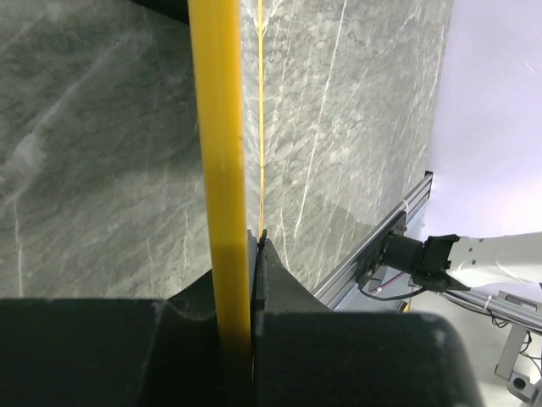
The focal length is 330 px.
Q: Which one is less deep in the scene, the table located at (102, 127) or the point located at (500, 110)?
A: table
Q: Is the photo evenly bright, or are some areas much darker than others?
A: It is uneven, with very dark areas along the bottom and a bright, pale area on the right.
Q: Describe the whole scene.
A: A glossy yellow bar runs down the view in front of a grey, marble-patterned surface, with dark gripper parts at the bottom. On the right, a metal rail runs along the edge of the surface, with a black fitting, a white part and some cables by it. Beyond the rail is a pale, plain area.
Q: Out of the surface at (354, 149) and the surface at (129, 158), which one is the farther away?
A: surface at (354, 149)
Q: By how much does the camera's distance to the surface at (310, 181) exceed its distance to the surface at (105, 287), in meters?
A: 0.159
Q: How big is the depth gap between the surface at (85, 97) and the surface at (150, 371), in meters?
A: 0.138
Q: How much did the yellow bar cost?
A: Can't tell from the photo.
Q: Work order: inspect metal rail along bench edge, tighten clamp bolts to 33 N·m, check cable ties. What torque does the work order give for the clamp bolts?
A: 33 N·m
